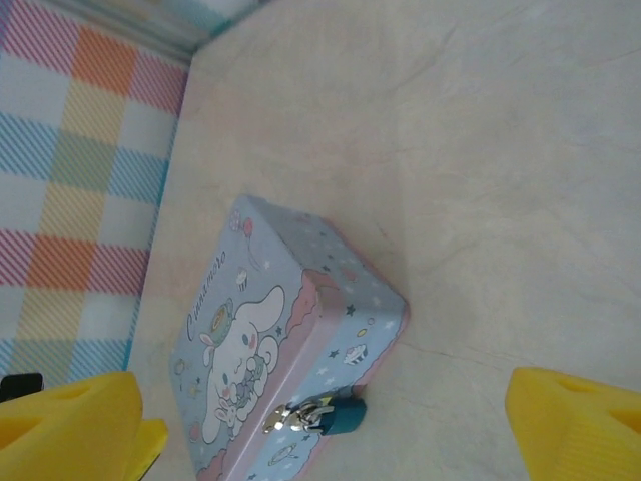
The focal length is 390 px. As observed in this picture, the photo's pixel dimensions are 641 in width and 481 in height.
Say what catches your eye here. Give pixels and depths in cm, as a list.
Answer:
- padlock (346, 416): 24.8 cm
- silvery hasp (298, 417): 23.6 cm
- tin (356, 311): 21.4 cm

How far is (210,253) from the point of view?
0.486 metres

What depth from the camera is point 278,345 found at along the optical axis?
21.8 centimetres

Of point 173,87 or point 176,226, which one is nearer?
point 176,226

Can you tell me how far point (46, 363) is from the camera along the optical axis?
26.41 inches

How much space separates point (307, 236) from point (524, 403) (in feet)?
0.609

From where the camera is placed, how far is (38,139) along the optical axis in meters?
0.627

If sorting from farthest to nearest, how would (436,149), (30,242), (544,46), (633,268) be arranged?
1. (30,242)
2. (436,149)
3. (544,46)
4. (633,268)

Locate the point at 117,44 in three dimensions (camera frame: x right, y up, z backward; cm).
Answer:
(-34.5, 34.3, -67.8)

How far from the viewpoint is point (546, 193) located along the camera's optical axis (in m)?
0.193

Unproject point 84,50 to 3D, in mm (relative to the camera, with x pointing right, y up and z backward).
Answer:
(-386, 319, -650)

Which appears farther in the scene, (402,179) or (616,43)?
(402,179)

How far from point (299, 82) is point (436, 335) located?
0.280 m

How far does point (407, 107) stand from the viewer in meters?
0.273

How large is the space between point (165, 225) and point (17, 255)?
0.241 m

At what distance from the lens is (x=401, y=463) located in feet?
0.760

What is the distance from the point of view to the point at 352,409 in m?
0.250

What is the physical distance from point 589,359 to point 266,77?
0.404m
